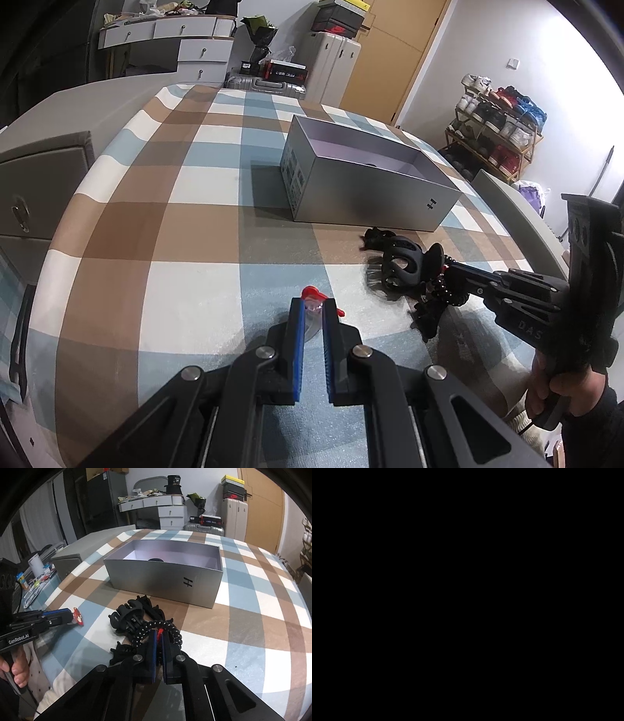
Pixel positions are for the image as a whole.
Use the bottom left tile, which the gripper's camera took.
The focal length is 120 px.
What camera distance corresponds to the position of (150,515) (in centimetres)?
167.1

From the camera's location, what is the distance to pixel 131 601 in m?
0.154

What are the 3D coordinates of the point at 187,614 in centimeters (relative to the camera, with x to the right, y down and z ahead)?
(3.9, 1.6, 16.6)

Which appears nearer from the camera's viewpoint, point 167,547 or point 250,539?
point 167,547

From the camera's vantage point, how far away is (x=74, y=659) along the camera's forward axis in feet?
0.410

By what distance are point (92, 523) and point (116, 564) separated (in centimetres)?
234.7

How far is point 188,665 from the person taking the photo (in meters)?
0.068

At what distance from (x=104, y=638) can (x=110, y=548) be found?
37.7 cm

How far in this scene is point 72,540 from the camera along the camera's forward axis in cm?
204.8

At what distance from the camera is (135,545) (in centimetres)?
24.1

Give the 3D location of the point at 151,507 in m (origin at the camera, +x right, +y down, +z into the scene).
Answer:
(-0.098, -1.290, 1.235)

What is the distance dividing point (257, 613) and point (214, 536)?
424mm

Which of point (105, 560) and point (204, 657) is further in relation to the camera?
point (105, 560)

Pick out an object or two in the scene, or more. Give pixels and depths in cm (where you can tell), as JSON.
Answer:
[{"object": "black bead bracelet", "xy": [156, 625]}, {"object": "checked tablecloth", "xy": [243, 608], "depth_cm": 16.0}, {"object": "open grey box", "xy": [166, 577], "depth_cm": 15.9}]

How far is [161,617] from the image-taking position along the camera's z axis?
0.153 metres

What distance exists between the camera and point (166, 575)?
0.157 m

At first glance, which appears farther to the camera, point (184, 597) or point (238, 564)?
point (238, 564)

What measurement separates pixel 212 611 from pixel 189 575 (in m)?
0.065
